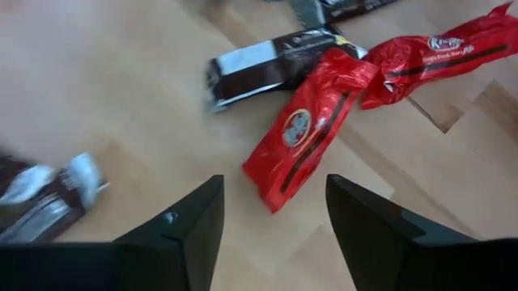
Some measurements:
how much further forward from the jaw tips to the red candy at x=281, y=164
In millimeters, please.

I'd say 27 mm.

